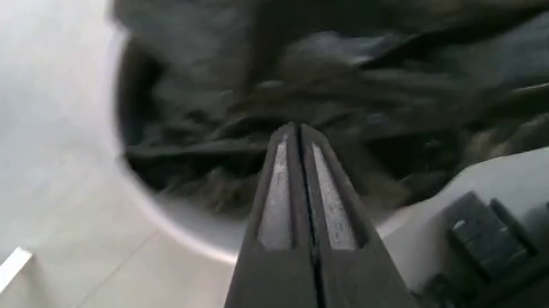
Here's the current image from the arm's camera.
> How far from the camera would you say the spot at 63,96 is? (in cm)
The range from the camera to the spot at 63,96 is 47.3 cm.
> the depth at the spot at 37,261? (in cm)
The z-distance from the camera to the spot at 37,261 is 58.9 cm.
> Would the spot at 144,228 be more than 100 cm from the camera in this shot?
nope
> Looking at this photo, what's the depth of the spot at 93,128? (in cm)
The range from the camera to the spot at 93,128 is 49.4 cm.
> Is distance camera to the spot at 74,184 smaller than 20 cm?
nope
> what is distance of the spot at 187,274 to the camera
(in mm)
The camera is separated from the spot at 187,274 by 603 mm.
